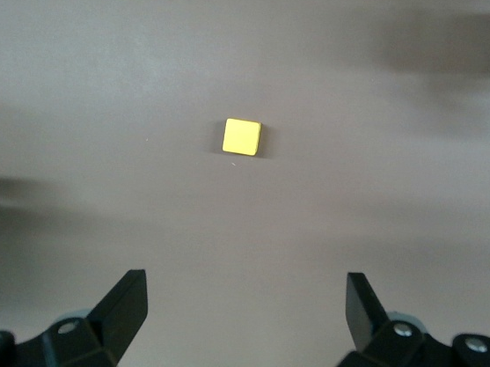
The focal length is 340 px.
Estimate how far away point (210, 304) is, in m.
0.60
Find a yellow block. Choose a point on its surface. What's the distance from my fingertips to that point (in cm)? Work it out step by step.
Where the fingertips would meet: pixel (249, 281), depth ≈ 16.4 cm
Yellow block: pixel (241, 137), depth ≈ 51.4 cm
Ahead = object depth − fingertip depth = 51.4 − 16.4 = 35.0 cm
Right of the fingertips ≈ -3.6 cm
Down from the fingertips ≈ -8.9 cm
Distance = √(ahead² + right² + down²) = √(35.0² + (-3.6)² + (-8.9)²) = 36.3 cm
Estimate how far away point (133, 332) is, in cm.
13.4
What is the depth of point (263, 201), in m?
0.57
